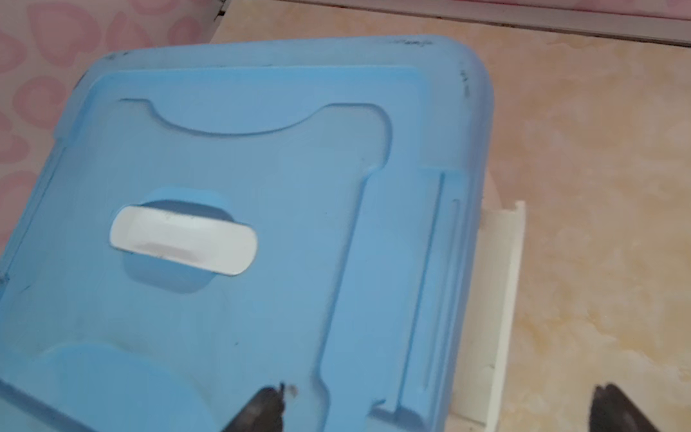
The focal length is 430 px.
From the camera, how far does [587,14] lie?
0.36m

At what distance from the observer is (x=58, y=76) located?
0.60 m

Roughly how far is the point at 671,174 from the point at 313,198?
0.860 ft

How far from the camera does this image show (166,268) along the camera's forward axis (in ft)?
0.87

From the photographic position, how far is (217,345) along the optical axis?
0.23m

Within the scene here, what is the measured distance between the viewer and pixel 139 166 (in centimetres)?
30.6

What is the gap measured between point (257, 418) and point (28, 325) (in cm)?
28.2

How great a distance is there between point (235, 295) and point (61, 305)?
13.3 cm

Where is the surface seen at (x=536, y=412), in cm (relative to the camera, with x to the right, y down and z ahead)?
(13.4, 12.7, 29.6)

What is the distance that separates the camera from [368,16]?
1.603ft

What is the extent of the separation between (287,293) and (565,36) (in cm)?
32.2

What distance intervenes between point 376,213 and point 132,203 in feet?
0.56

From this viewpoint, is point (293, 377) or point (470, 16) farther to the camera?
point (470, 16)

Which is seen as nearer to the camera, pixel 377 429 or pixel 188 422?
pixel 377 429

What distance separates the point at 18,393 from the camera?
0.31 meters

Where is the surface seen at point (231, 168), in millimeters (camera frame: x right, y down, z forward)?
(-61, -27, 262)

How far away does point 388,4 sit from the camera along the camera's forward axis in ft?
1.61

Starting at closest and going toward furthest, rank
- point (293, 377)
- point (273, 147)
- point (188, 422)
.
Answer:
1. point (293, 377)
2. point (188, 422)
3. point (273, 147)

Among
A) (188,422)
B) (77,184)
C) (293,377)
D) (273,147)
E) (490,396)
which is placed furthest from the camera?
(77,184)

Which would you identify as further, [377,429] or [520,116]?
[520,116]

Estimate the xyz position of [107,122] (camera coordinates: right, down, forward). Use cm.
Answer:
(-16.2, -6.5, 34.1)

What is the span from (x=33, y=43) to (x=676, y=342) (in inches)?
27.83

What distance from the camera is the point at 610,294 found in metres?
0.29
